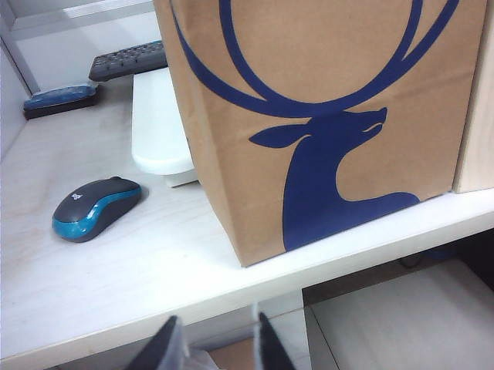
The camera is separated from the keyboard by 614 mm.
The camera is separated from the brown paper bag by 237 mm.
The camera is separated from the blue-grey mouse by 346 mm.
Measured across, the blue-grey mouse comes to 50 mm.
